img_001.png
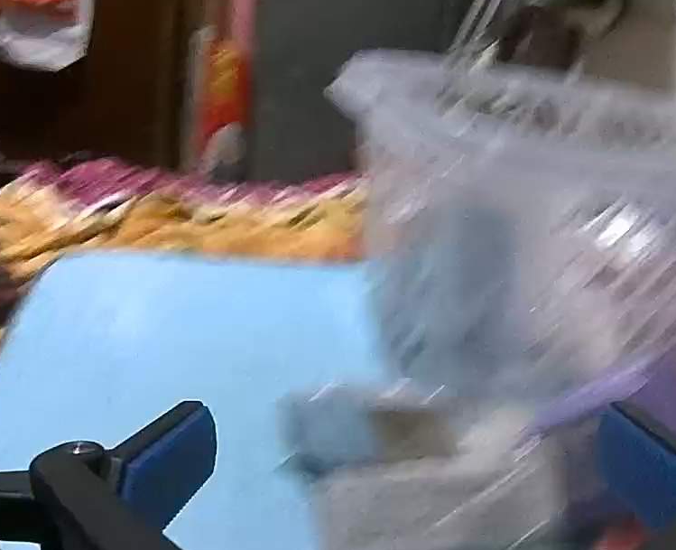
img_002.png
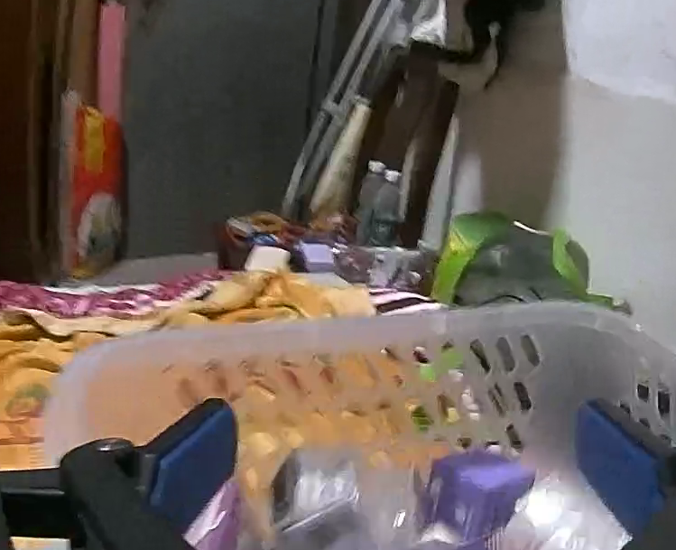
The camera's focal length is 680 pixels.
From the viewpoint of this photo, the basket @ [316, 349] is 29 cm away.
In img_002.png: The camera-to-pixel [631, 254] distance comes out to 101 cm.
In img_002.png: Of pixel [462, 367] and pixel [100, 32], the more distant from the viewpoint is pixel [100, 32].
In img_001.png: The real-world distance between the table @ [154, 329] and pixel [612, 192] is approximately 21 cm.
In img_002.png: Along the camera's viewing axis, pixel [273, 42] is 252 cm out.
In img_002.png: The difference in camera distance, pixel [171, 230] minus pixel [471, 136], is 112 cm.
